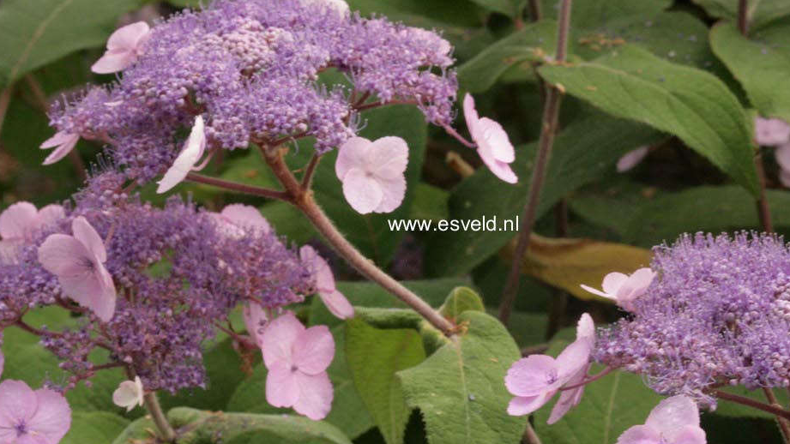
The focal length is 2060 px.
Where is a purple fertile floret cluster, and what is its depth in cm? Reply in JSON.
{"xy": [260, 78], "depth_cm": 51.4}
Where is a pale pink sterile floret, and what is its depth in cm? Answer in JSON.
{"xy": [298, 366], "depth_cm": 53.5}
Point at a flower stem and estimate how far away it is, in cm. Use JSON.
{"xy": [545, 120], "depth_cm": 63.4}
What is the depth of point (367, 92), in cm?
52.6
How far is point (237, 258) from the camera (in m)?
0.534
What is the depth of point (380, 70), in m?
0.523
